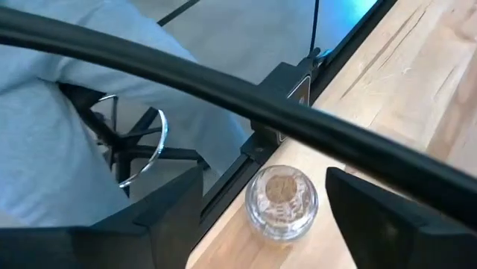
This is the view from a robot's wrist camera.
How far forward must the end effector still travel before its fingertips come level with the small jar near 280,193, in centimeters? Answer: 5.9 cm.
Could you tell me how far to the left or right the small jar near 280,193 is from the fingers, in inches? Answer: 0.7 in right.
